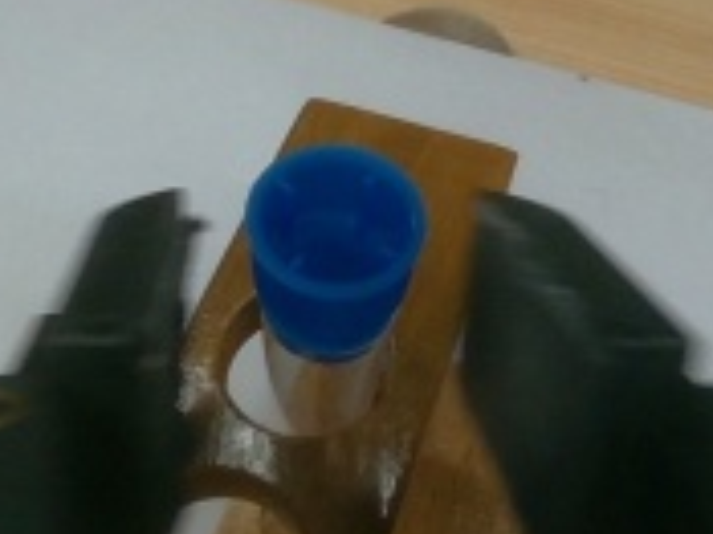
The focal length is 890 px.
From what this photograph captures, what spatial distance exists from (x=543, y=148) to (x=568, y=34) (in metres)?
0.077

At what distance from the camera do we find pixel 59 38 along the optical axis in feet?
0.902

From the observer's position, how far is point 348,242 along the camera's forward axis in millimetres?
72

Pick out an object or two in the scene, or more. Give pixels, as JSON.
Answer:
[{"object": "wooden rack", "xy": [397, 515]}, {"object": "blue cap", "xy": [327, 279]}]

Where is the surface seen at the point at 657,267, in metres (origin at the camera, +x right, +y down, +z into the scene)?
(0.074, 0.000, 0.232)

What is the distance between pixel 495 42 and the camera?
0.308 metres

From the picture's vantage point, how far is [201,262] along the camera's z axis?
0.228 meters

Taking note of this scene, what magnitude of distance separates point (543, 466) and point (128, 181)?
183 millimetres

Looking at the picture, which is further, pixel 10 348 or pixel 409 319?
pixel 10 348

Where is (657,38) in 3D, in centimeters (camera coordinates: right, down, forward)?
(10.1, -7.8, 31.1)

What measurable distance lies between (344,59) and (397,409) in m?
0.193

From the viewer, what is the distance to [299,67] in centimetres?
27.0

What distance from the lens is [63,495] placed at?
2.40 inches

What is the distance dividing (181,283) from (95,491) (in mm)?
21

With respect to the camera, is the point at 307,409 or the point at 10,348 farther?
the point at 10,348

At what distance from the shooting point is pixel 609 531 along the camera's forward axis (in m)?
0.079

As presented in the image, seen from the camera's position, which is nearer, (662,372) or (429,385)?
(662,372)

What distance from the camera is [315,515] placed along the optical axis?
10.4 centimetres
